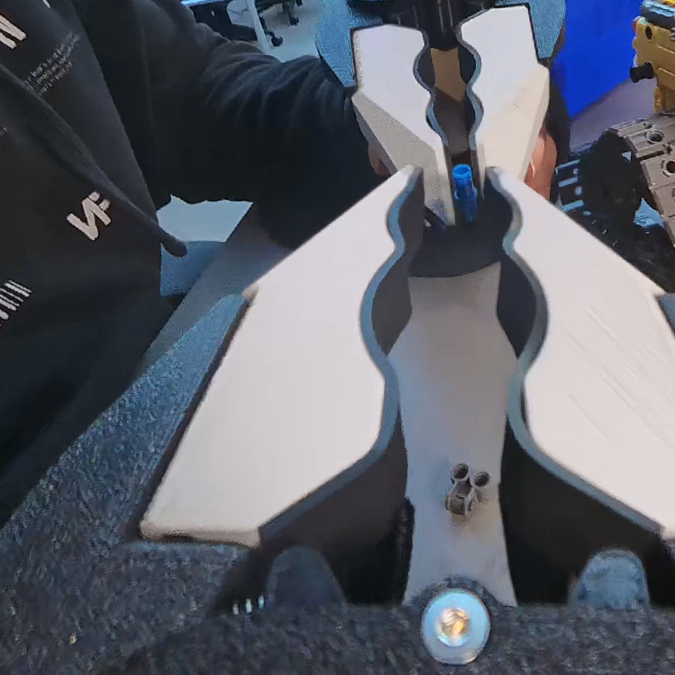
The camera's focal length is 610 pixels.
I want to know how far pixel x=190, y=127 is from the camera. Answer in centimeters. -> ~40.5 cm
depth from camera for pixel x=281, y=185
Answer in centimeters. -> ~38.4 cm
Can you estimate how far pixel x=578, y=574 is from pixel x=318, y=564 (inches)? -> ~1.3 in
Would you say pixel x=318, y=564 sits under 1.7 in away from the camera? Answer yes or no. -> No
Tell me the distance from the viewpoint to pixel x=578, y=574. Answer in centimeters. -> ~7.5 cm
